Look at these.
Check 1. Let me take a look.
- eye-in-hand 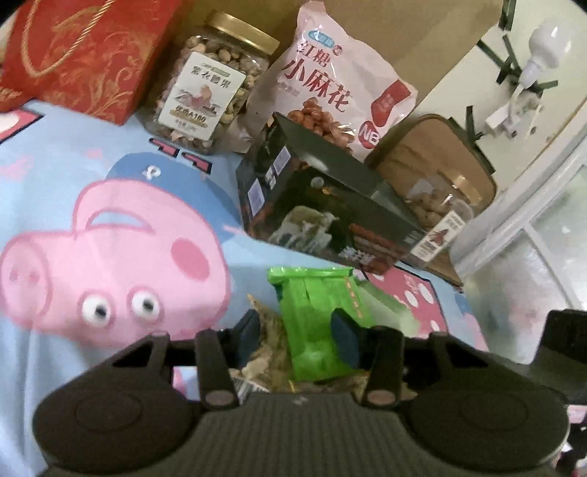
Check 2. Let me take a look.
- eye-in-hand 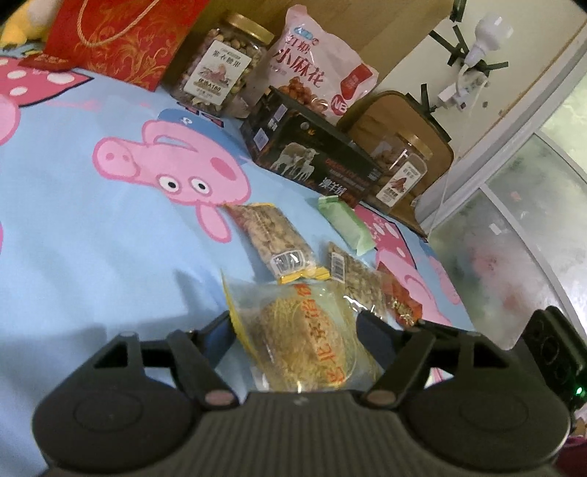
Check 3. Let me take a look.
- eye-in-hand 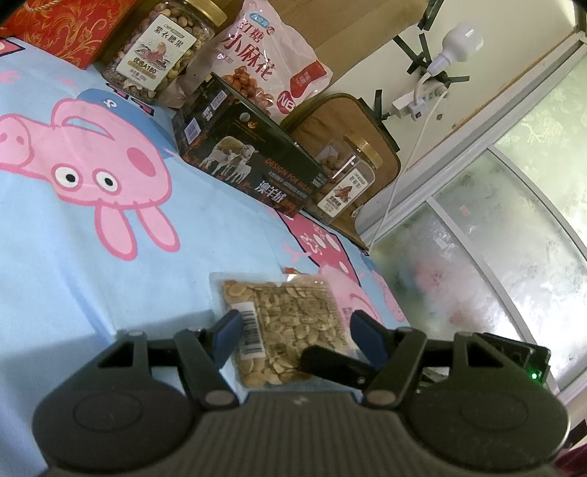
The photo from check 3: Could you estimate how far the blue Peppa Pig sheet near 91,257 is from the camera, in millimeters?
105

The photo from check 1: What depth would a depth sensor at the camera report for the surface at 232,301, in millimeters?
179

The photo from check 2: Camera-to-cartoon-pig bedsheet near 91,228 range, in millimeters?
125

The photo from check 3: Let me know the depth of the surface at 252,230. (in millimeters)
268

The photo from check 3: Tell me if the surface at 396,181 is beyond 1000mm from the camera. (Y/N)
N

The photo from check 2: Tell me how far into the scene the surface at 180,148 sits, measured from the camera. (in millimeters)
237

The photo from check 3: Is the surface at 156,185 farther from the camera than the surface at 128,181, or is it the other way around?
surface at 156,185

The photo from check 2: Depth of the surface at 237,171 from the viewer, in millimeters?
279

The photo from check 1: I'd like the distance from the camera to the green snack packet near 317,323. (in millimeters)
158

